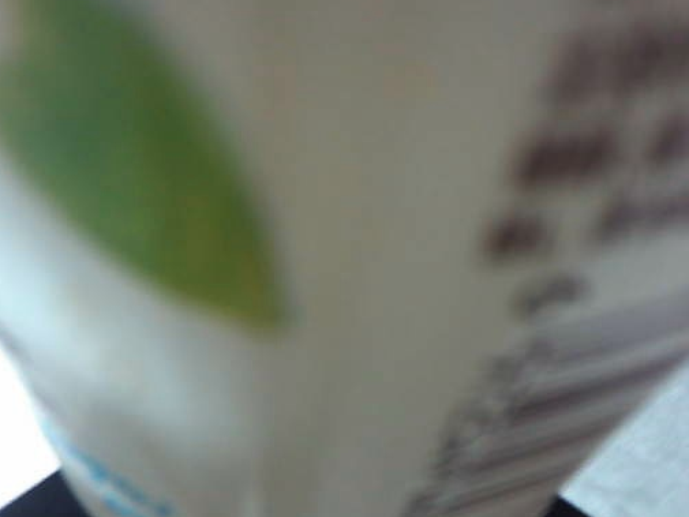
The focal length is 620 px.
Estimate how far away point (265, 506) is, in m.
0.05
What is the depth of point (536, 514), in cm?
7.4
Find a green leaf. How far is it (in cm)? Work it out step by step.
Location: (90, 107)
Opposite edges: (17, 15), (272, 327)
Size in the image = √((272 − 17)² + (327 − 15)²) = 403 px
Physical size ≈ 2.5 cm
Depth = focal length × physical size ÷ size in the image = 620 × 2.5 ÷ 403 = 3.8 cm
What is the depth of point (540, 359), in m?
0.05
